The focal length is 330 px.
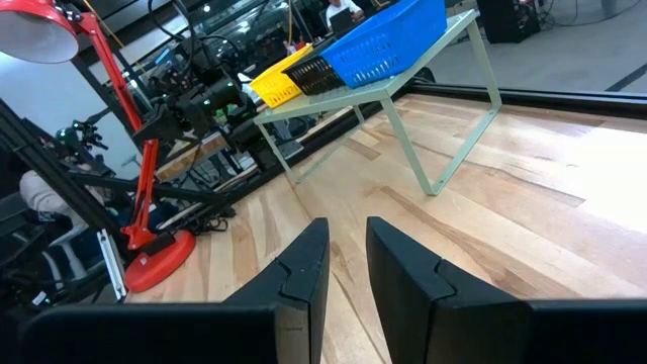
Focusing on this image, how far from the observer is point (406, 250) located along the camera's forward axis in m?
0.081

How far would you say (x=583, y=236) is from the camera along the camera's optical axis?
319mm

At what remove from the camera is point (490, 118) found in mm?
575

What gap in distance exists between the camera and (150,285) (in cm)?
67.4

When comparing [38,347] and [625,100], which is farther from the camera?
[625,100]

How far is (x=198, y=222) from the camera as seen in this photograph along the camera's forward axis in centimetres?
78.3

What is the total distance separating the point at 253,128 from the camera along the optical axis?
0.699 metres

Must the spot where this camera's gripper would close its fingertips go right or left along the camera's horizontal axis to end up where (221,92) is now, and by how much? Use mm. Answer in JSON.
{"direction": "left", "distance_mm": 209}

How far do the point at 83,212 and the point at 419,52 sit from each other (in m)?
0.686

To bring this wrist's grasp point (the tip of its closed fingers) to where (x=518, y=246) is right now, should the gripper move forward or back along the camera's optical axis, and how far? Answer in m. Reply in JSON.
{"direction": "forward", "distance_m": 0.241}

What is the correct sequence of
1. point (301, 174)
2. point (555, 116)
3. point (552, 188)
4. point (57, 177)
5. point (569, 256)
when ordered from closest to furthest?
1. point (569, 256)
2. point (552, 188)
3. point (555, 116)
4. point (57, 177)
5. point (301, 174)

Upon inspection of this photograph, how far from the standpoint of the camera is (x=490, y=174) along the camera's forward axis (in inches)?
18.84

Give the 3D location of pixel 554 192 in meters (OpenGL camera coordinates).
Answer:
(0.271, -0.013, -0.385)

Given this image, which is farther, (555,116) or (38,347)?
(555,116)

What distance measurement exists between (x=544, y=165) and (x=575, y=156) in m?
0.035

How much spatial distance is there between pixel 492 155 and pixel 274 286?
0.530 m

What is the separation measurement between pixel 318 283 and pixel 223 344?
0.037m

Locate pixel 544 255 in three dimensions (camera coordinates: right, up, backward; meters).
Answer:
(0.219, -0.073, -0.324)

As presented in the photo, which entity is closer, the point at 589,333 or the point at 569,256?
the point at 589,333

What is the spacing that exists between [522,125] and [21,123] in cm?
88.4

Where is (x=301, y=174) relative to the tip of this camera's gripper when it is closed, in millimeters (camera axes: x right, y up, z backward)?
(-66, 36, -712)

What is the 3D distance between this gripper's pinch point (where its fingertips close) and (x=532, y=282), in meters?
0.282

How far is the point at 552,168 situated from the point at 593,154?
0.045 m

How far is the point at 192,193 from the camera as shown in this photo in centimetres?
77.2

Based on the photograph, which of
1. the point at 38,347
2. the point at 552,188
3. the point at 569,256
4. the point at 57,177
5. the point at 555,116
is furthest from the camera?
the point at 57,177

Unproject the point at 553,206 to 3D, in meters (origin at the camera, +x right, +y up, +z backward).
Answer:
(0.258, -0.028, -0.368)

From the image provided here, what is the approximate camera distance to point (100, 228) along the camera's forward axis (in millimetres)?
667
